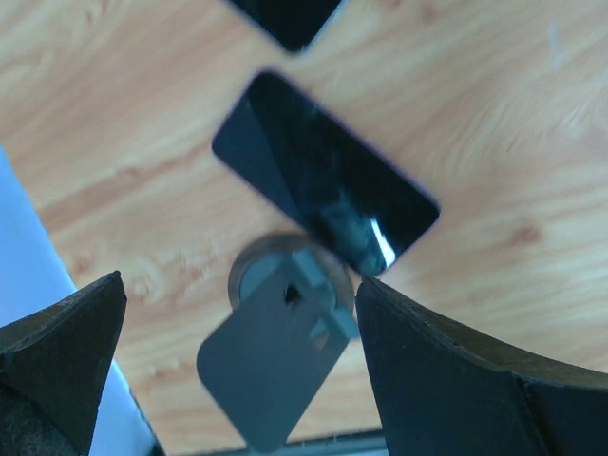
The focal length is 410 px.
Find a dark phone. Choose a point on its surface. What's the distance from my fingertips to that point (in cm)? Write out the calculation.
Where the fingertips would meet: at (240, 280), depth ≈ 14.9 cm
Dark phone: at (327, 180), depth ≈ 26.8 cm
Forward = object depth - fingertip depth = 26.8 - 14.9 = 11.9 cm
Right of the fingertips ≈ 5.6 cm
Down from the fingertips ≈ -5.1 cm
Straight-line distance = sqrt(forward^2 + right^2 + down^2) = sqrt(11.9^2 + 5.6^2 + (-5.1)^2) = 14.1 cm
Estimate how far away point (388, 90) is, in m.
0.247
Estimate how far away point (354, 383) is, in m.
0.311
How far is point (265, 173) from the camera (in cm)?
28.0
